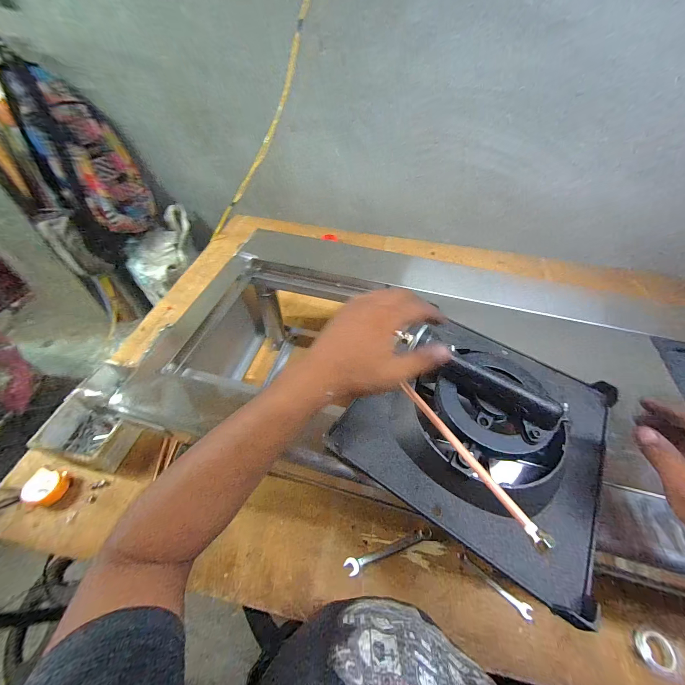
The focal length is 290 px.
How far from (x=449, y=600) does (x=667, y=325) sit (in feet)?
2.785

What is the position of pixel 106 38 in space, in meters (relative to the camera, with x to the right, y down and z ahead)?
(-0.711, -0.919, 0.884)

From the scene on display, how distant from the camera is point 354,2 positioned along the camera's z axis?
74.1 centimetres

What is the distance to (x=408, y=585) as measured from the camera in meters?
0.526

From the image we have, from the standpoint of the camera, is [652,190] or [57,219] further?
[57,219]

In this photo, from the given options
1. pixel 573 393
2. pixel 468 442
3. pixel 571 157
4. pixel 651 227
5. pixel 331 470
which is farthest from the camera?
pixel 651 227

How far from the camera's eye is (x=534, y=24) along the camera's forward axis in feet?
2.345

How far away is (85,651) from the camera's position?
0.602 ft

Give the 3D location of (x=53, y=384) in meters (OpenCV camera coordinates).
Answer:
(-1.307, 0.187, 1.334)

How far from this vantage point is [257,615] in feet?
1.623

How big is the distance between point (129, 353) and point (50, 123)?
839 mm

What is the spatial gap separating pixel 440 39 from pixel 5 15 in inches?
49.26

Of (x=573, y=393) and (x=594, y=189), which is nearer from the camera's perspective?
(x=573, y=393)

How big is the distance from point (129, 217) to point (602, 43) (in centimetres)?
153.6

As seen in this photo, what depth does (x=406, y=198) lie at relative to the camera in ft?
3.601

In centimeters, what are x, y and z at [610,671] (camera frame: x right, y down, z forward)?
(43.2, 52.8, 47.1)

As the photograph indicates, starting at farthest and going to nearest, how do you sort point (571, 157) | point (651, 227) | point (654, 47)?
1. point (651, 227)
2. point (571, 157)
3. point (654, 47)

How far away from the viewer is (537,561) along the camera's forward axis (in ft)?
0.966

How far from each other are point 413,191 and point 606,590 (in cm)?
116.9

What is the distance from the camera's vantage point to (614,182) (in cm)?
90.6

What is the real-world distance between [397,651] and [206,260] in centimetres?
108.2
